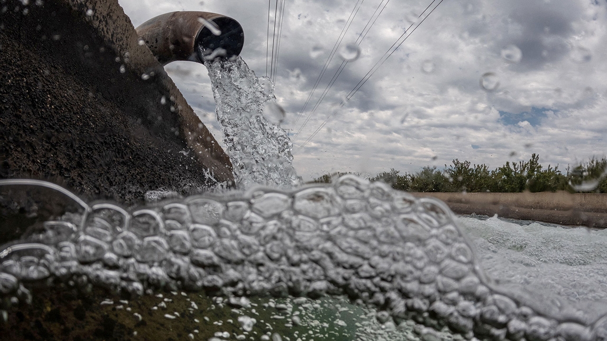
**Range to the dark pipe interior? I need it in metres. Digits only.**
3.01

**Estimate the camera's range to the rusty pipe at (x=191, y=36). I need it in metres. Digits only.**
2.88

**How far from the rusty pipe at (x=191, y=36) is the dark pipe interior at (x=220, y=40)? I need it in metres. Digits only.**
0.20

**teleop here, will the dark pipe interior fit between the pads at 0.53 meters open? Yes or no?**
Yes

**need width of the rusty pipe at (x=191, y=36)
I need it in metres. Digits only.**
0.29

